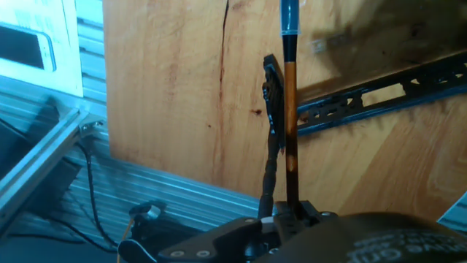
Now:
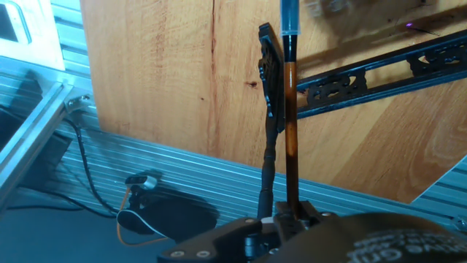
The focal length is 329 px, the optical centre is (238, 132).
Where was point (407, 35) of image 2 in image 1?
[401, 66]
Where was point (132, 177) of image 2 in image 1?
[136, 207]
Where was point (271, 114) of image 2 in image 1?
[273, 131]
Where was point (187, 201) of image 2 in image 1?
[189, 235]
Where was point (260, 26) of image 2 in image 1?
[265, 57]
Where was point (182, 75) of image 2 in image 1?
[192, 103]
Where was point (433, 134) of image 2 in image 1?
[434, 166]
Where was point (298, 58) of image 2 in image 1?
[300, 87]
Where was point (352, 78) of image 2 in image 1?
[349, 100]
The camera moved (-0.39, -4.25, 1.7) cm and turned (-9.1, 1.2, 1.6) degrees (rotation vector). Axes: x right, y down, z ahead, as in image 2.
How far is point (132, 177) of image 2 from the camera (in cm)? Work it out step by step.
Same point in image 1: (136, 207)
Lens distortion: small
Without the rotation = (136, 207) rotated by (9.1, -1.2, -1.6) degrees = (132, 157)
Disparity in y = 157 - 177 = -20 px
Pixels from centre = 157 - 132 = 25 px
Depth = (focal length * move down - pixels from centre * move ahead) / disparity = (329 * (-4.25) - 25 * 1.7) / (-20) = (-1398.25 - 42.5) / (-20) = -1440.75 / (-20) = 72.0 cm
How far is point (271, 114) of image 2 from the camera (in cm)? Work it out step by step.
Same point in image 1: (273, 131)
Lens distortion: small
Without the rotation = (273, 131) rotated by (9.1, -1.2, -1.6) degrees = (266, 77)
Disparity in y = 77 - 114 = -37 px
Pixels from centre = 77 - 132 = -55 px
Depth = (focal length * move down - pixels from centre * move ahead) / disparity = (329 * (-4.25) - (-55) * 1.7) / (-37) = (-1398.25 - (-93.5)) / (-37) = -1304.75 / (-37) = 35.3 cm
